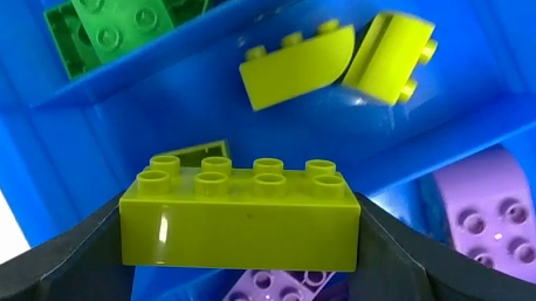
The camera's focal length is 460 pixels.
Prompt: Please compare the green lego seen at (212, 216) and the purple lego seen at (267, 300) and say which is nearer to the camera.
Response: The green lego.

